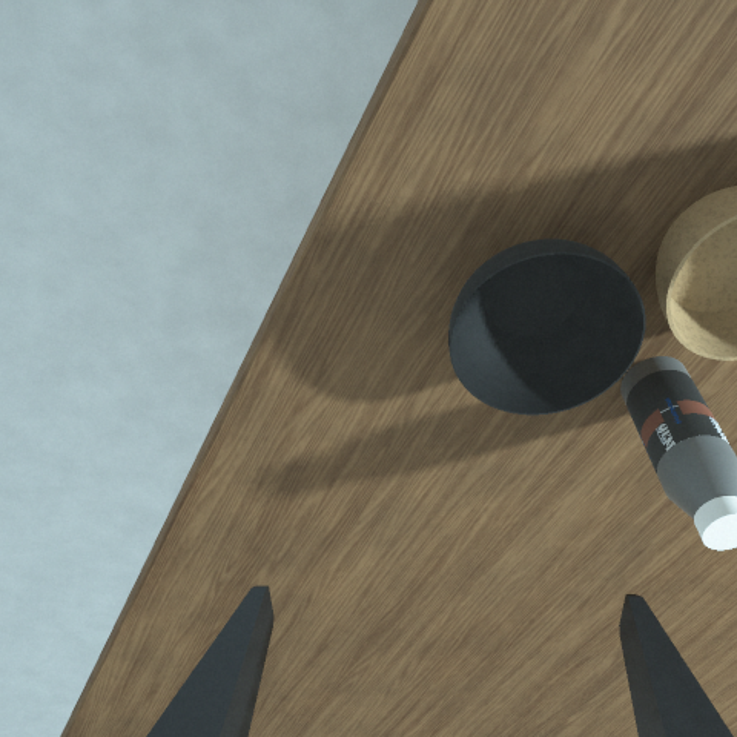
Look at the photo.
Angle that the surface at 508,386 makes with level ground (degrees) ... 69
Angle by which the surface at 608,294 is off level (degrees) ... 52
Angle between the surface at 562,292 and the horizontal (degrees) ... 0
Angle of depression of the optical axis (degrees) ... 53
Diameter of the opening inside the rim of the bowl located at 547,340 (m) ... 0.108
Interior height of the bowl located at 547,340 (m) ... 0.046
